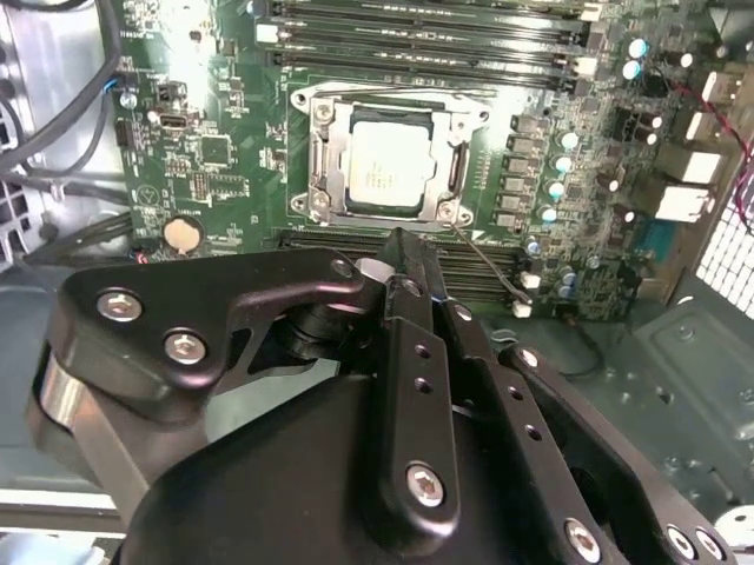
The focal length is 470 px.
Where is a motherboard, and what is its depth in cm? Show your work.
Location: (225, 154)
Edges: (124, 160), (727, 160)
Apparent size = 727 - 124 = 603 px
Real size ≈ 31.0 cm
Distance from the camera = focal length * real size / apparent size = 470 * 31.0 / 603 = 24.2 cm
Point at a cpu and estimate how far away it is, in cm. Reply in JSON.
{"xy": [383, 168], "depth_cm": 24.7}
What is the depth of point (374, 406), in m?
0.08
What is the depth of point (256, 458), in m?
0.06
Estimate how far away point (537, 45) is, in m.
0.22
